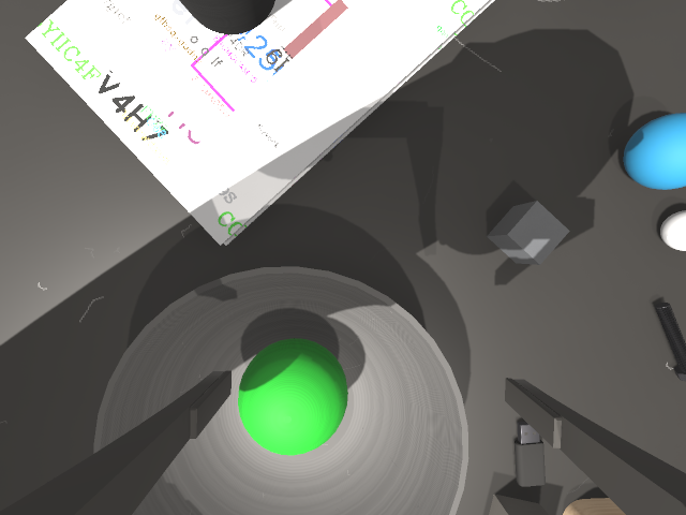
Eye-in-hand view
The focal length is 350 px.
**Depth estimate for the ball at 658,153, please. In centimeters, please.**
19.4 cm

**How deep is the book relative to the fingertips, in the gripper's pointing direction? In centimeters, please.**
7.2 cm

**how far do my fingers have to go to hit the cube at 527,233, each way
In centimeters, please.**
right by 9.4 cm, then up by 6.0 cm, then forward by 6.7 cm

**To aim at the ball at 658,153, where should the TCP go, across and up or down? In centimeters, please.**
right by 16.4 cm, then up by 10.4 cm

